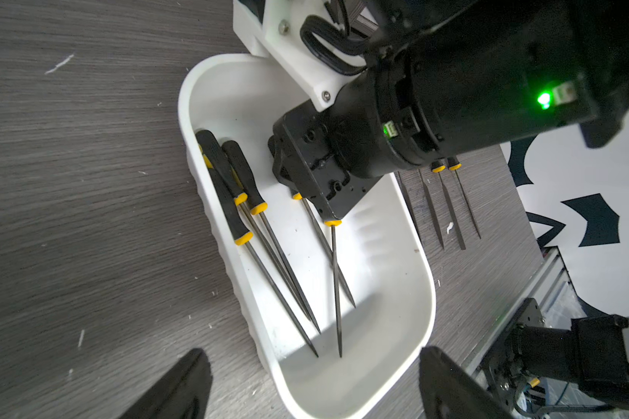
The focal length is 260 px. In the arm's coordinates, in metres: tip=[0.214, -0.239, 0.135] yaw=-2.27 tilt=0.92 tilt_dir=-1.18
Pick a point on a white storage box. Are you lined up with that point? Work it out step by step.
White storage box: at (238, 90)
Going straight down, the gripper lands at: (255, 344)
Offset right in the picture ≈ -0.018 m
Offset up in the picture ≈ 0.175 m
Picture right, in the arm's axes = (cos(yaw), sin(yaw)) = (cos(-2.27), sin(-2.27)) = (-0.644, -0.765)
Picture up, in the arm's axes = (-sin(yaw), cos(yaw)) = (0.765, -0.644)
Move = offset right · picture right + offset up · picture up = -0.018 · (-0.644, -0.765) + 0.175 · (0.765, -0.644) = (0.145, -0.099) m
Target = tip + move = (0.214, -0.239) + (0.145, -0.099) = (0.359, -0.338) m
Distance to move = √(0.145² + (-0.099)²) = 0.176 m
Lined up (within 0.02 m)? 0.176 ≥ 0.02, so no
